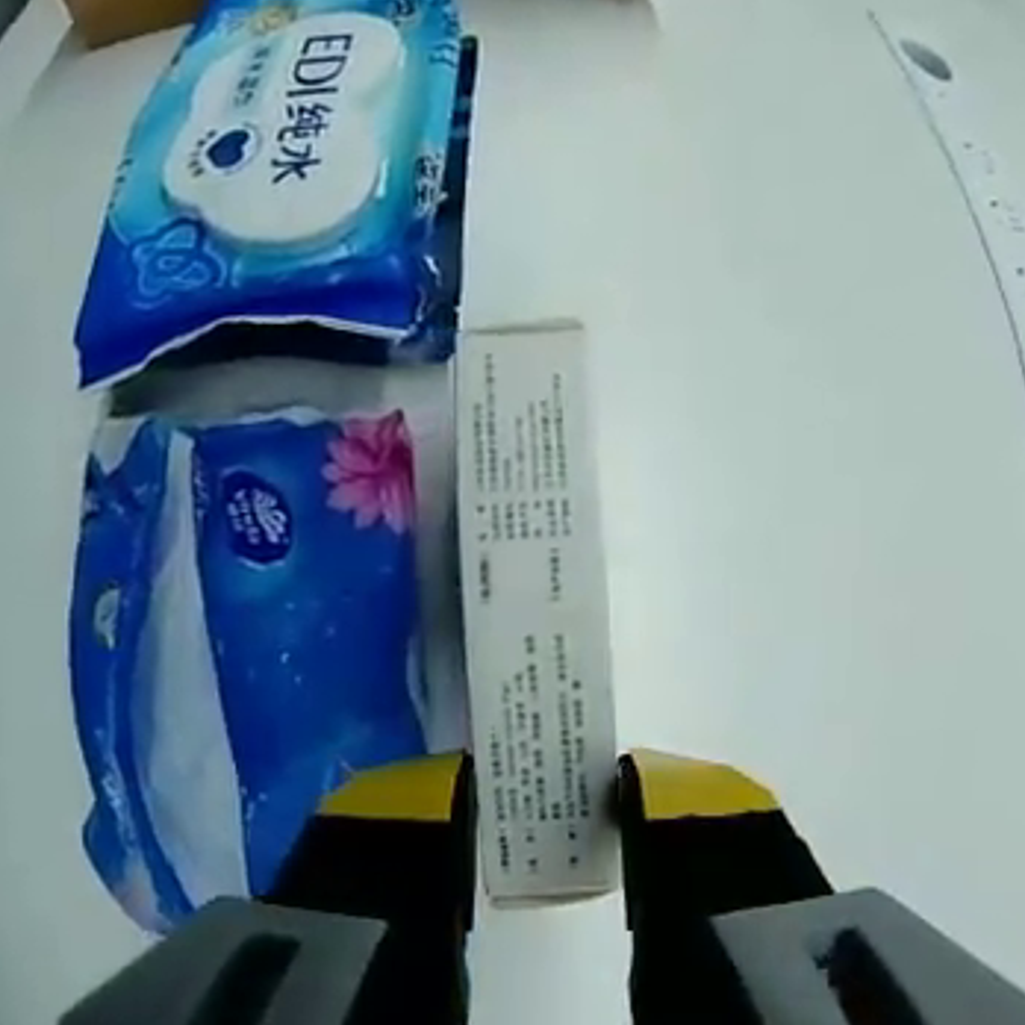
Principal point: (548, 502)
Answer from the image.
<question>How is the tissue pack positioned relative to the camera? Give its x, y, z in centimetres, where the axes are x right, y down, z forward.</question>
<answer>-5.6, 2.9, 11.3</answer>
